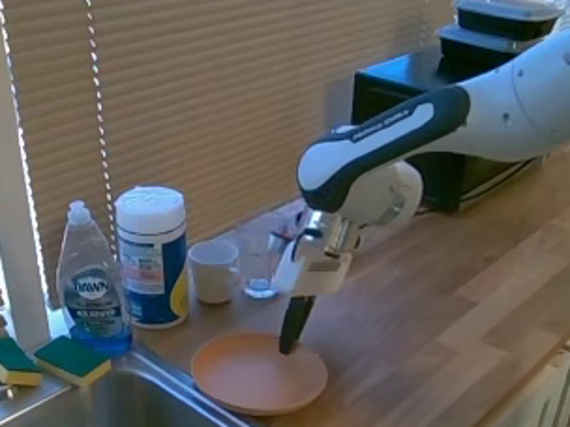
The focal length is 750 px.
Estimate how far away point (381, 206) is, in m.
0.984
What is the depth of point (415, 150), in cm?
87.2
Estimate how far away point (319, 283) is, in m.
1.122
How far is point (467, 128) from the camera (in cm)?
83.1
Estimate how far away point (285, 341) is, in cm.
114.2
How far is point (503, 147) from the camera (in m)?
0.835
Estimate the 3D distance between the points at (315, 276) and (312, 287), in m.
0.017
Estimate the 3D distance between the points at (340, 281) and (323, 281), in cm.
7.5
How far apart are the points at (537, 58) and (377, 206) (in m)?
0.268
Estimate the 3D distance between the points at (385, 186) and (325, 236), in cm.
13.6
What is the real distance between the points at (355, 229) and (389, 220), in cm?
9.1
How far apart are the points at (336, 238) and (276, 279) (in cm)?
11.1
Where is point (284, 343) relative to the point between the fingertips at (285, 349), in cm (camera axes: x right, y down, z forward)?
-0.4, -0.9, -0.7
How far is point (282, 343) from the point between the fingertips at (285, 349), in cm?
1.2
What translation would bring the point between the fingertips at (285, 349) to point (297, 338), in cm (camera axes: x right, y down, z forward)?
1.6, -1.8, -1.0
